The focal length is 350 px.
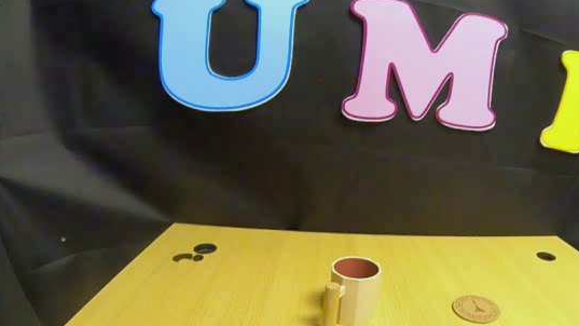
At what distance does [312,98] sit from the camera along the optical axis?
0.76 meters

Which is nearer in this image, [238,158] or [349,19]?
[349,19]

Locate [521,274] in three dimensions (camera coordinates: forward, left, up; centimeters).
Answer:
(60.9, -51.7, -27.5)

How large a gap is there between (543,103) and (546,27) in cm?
23.0

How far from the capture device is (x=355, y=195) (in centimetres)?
83.4

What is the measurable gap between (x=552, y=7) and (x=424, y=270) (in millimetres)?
827

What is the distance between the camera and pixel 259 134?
2.630 ft

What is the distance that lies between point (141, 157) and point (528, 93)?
0.98 meters

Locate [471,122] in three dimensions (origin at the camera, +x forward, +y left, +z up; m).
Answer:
(0.732, -0.424, 0.120)

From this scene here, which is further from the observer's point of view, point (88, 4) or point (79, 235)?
point (79, 235)

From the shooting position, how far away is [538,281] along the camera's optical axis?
574 mm

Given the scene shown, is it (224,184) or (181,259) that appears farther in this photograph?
(224,184)

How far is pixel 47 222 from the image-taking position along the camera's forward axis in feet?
2.55

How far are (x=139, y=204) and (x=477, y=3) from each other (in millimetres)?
1019

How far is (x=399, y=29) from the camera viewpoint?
2.258 ft

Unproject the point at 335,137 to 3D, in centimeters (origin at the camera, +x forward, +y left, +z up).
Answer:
(78.7, -10.5, 6.7)

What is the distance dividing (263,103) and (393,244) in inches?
19.45

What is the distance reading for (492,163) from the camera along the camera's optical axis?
29.97 inches

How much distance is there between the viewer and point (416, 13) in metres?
0.67

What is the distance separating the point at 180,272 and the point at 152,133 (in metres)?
0.39

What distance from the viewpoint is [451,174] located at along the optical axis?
0.79m
